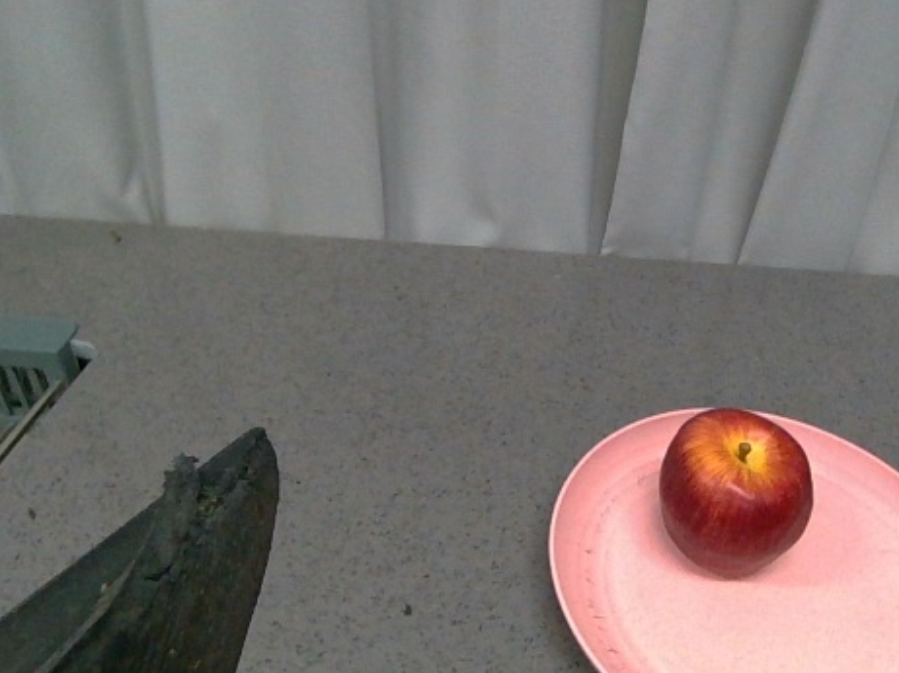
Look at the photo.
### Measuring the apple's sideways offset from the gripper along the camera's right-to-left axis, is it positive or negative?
negative

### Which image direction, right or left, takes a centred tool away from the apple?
left

